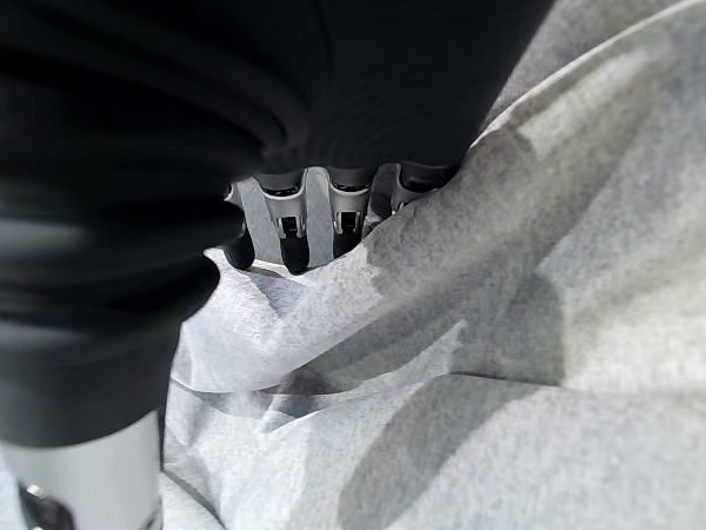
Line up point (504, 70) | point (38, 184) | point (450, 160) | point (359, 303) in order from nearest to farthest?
point (38, 184), point (504, 70), point (450, 160), point (359, 303)

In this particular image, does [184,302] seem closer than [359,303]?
Yes

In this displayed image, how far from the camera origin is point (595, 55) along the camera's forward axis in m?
0.097

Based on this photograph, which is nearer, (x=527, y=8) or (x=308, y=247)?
(x=527, y=8)

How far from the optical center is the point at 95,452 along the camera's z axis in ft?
0.201

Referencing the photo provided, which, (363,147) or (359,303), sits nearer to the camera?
(363,147)

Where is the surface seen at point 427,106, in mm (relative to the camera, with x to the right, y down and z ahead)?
(14, -30, 73)

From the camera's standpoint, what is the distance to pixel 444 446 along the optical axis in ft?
0.388

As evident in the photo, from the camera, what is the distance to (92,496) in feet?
0.206

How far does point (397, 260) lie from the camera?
0.119 metres

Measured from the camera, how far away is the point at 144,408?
66mm

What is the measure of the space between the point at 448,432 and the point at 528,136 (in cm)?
9.1

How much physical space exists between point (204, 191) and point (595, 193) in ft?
0.319

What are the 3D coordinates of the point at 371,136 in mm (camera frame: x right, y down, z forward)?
(4, -27, 81)

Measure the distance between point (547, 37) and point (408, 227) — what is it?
0.188 ft

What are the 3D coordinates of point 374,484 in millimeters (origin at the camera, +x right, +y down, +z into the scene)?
(8, 76, 126)

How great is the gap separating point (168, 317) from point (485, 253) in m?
0.088

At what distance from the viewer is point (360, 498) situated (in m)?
0.127

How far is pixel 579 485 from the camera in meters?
0.095

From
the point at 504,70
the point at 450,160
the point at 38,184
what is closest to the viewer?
the point at 38,184

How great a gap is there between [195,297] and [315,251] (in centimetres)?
9.2

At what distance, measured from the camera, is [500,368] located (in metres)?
0.120

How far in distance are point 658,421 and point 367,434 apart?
0.275ft
